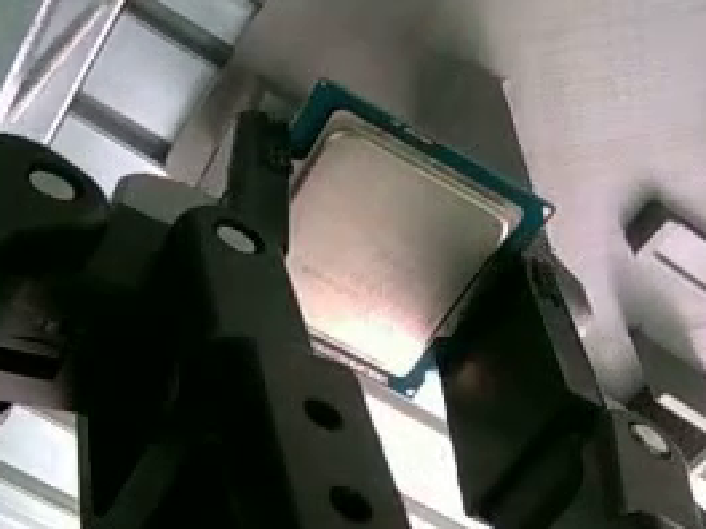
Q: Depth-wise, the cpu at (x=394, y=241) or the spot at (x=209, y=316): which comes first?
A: the spot at (x=209, y=316)
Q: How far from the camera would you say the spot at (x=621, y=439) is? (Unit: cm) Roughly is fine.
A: approx. 12 cm
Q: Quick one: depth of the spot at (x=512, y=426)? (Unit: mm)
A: approx. 135 mm
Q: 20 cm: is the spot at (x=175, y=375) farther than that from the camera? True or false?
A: false
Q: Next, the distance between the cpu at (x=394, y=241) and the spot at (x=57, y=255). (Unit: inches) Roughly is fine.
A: approx. 2 in
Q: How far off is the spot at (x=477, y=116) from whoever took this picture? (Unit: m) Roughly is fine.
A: approx. 0.32 m
